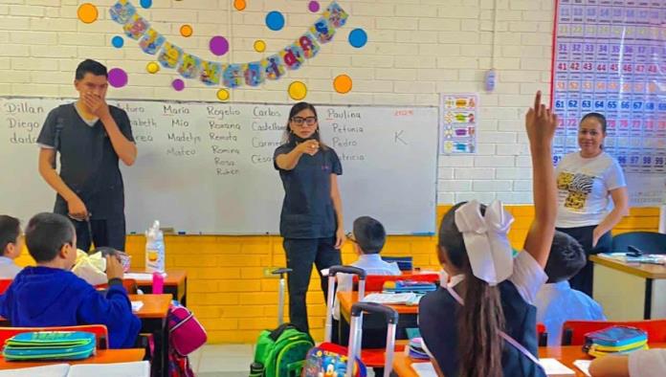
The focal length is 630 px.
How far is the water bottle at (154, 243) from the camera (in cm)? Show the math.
Endpoints: (155, 220), (155, 272)
Actual span: about 29.9 cm
Apparent span = 272 - 220 = 52 px
Depth = focal length * actual span / apparent span = 630 * 29.9 / 52 = 362.2 cm
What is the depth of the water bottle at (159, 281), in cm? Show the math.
Endpoints: (158, 271), (158, 294)
Actual span: about 11.6 cm
Apparent span = 294 - 271 = 23 px
Depth = focal length * actual span / apparent span = 630 * 11.6 / 23 = 317.7 cm
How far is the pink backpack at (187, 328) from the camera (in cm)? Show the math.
Endpoints: (180, 304), (181, 355)
Actual span: about 25.0 cm
Apparent span = sqrt((181 - 180)^2 + (355 - 304)^2) = 51 px
Depth = focal length * actual span / apparent span = 630 * 25.0 / 51 = 308.8 cm
